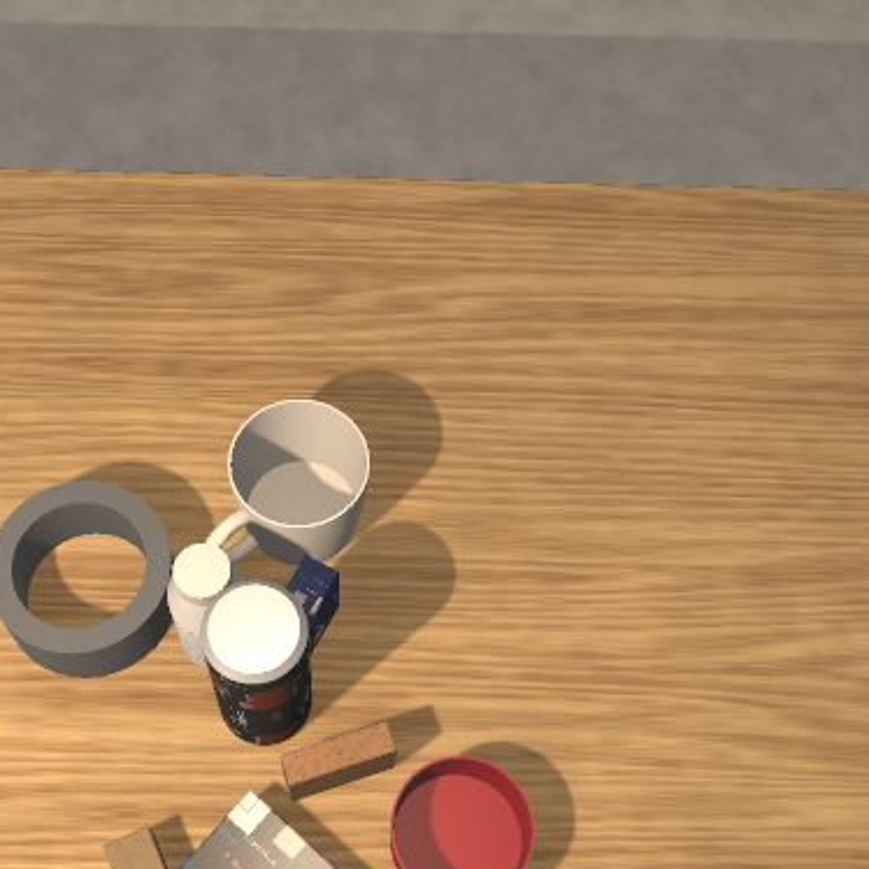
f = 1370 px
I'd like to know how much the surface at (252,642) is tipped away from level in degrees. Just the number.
0
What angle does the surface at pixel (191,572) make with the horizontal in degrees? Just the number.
0
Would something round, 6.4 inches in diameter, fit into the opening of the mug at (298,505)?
No.
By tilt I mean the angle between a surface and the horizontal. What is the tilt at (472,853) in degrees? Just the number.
0
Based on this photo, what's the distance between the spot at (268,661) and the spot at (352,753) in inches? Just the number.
4.0
